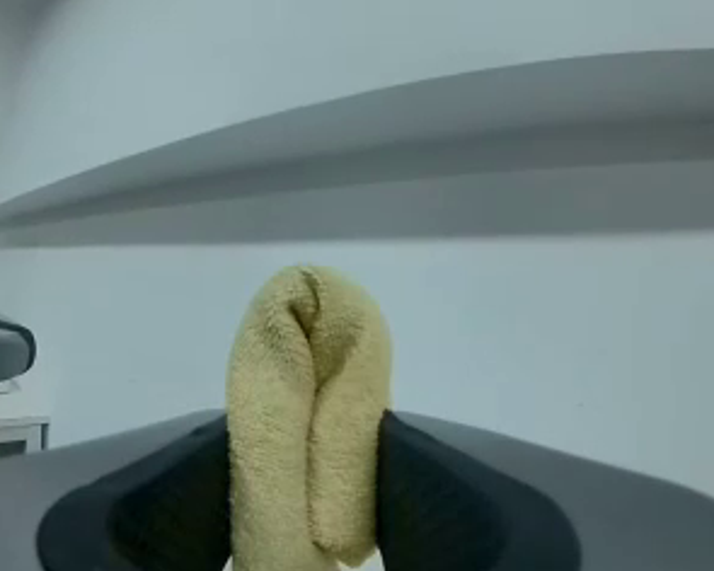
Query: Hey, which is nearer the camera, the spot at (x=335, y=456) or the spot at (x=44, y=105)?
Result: The spot at (x=335, y=456).
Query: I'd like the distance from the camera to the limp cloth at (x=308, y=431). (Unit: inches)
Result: 3.7 in.
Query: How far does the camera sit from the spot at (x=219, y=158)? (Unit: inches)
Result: 24.9 in.
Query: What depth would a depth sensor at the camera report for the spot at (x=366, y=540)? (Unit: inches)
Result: 4.0 in.
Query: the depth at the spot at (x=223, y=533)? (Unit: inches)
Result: 3.8 in.
